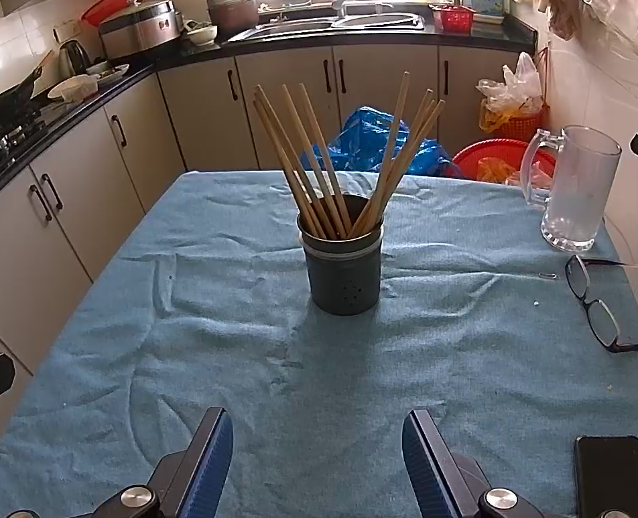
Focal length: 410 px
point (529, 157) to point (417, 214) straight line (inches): 6.8
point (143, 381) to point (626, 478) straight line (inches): 18.7
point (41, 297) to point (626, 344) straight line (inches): 52.5
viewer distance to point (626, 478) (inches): 9.5
